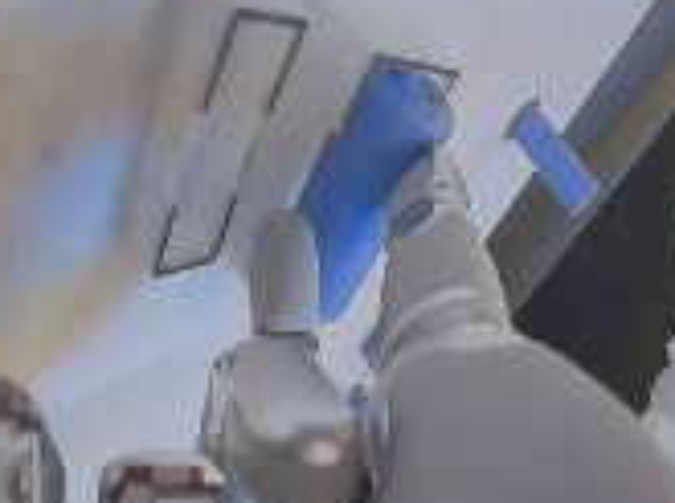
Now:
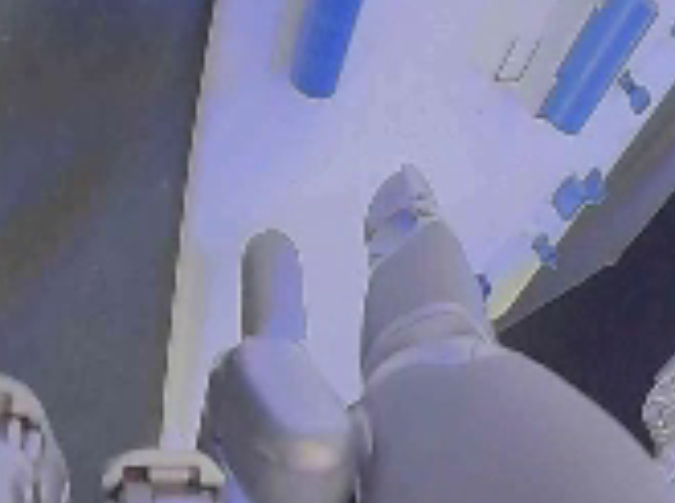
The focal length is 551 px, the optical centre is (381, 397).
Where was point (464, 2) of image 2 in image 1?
[60, 167]
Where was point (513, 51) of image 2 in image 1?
[178, 229]
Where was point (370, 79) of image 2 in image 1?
out of view
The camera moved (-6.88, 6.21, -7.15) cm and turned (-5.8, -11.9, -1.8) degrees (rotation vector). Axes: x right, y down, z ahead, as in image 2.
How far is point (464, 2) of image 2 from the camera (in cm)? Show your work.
Match in image 1: (60, 167)
Lens distortion: too large to triangulate
Depth ≈ 17.0 cm
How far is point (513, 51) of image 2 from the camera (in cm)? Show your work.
Match in image 1: (178, 229)
Lens distortion: too large to triangulate
Depth ≈ 18.9 cm
